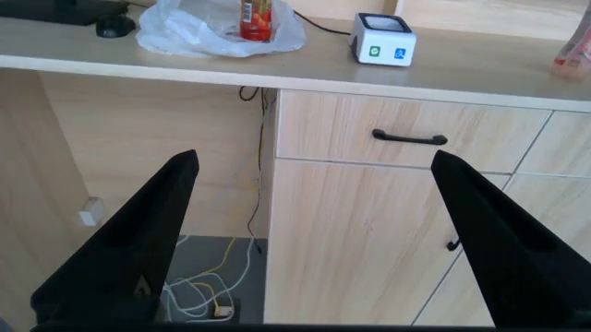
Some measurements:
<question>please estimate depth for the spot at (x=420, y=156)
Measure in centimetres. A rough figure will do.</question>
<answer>56 centimetres</answer>
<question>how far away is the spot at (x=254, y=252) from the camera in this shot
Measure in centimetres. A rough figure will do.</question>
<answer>132 centimetres</answer>
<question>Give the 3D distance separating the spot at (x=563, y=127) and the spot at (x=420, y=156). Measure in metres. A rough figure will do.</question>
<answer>0.25 metres</answer>
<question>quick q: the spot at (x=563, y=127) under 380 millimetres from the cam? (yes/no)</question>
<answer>no</answer>
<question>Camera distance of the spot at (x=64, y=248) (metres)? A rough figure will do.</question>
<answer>1.13 metres</answer>
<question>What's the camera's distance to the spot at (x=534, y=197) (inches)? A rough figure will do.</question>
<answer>25 inches</answer>
